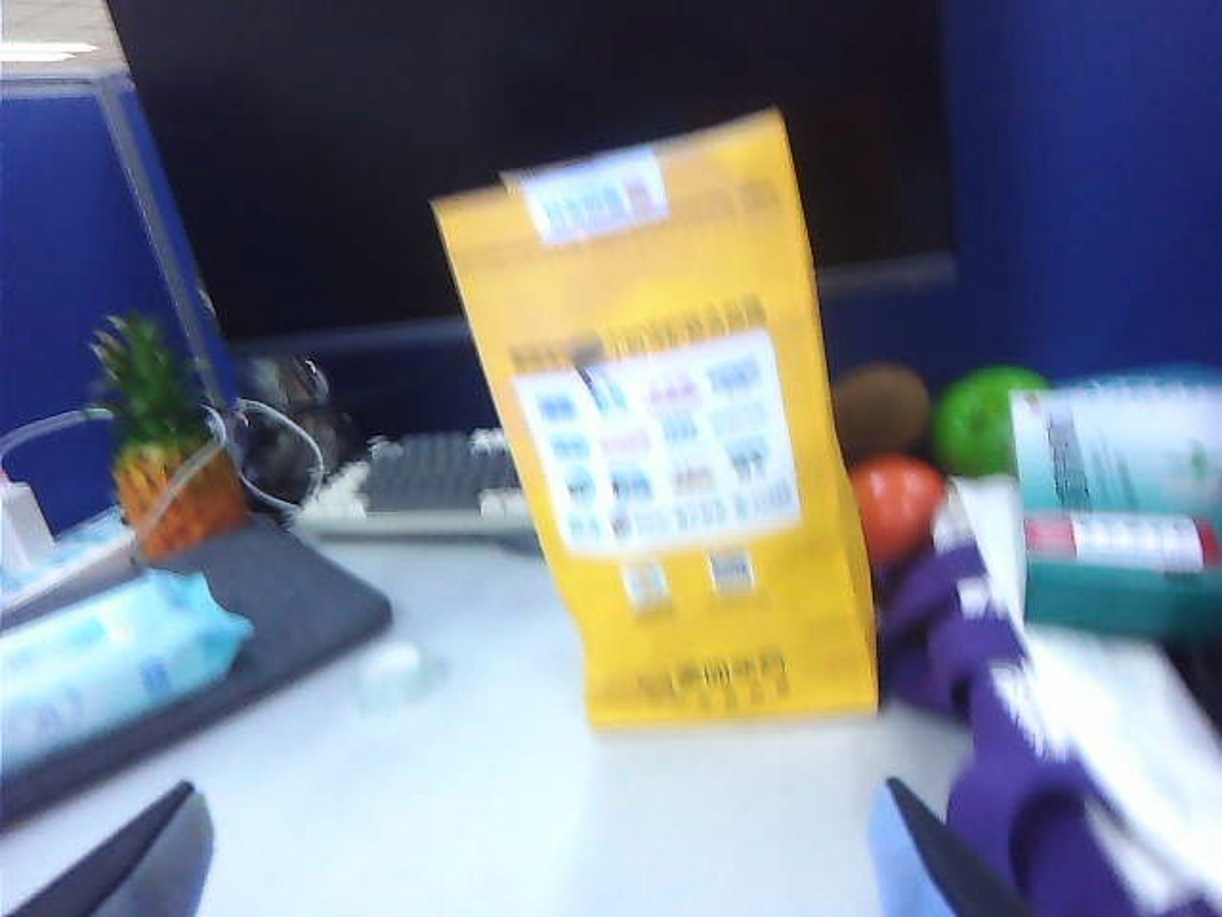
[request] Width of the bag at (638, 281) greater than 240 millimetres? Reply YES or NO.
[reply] NO
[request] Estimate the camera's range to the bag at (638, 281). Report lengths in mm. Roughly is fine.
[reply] 355 millimetres
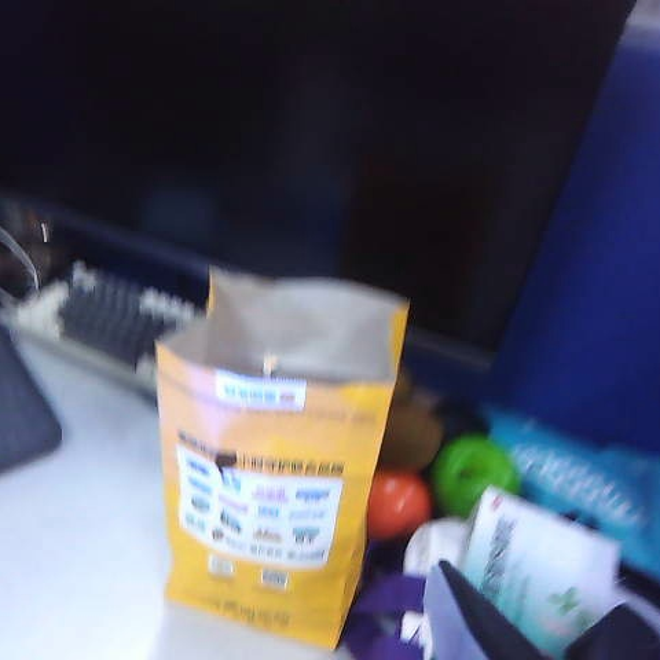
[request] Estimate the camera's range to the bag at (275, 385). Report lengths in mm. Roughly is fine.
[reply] 363 millimetres
